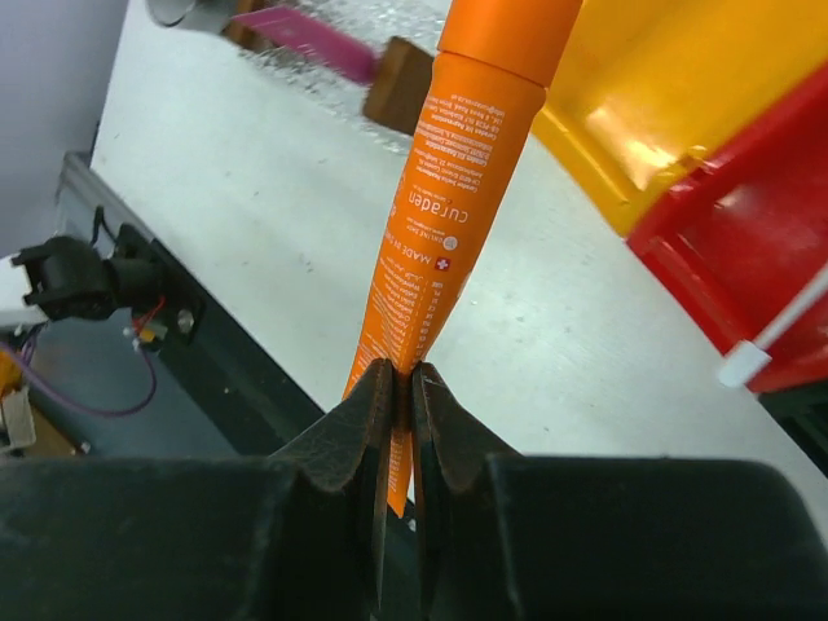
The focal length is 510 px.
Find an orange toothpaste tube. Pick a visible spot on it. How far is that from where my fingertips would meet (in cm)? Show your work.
Where the fingertips would meet: at (401, 372), depth ≈ 14.9 cm
Orange toothpaste tube: at (501, 48), depth ≈ 10.8 cm
Forward = object depth - fingertip depth = 10.8 - 14.9 = -4.1 cm
Right of the fingertips ≈ 2.2 cm
Down from the fingertips ≈ -7.4 cm
Total distance = √(forward² + right² + down²) = √((-4.1)² + 2.2² + (-7.4)²) = 8.7 cm
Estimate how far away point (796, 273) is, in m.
0.301
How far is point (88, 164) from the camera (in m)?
0.761
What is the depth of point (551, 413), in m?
0.398
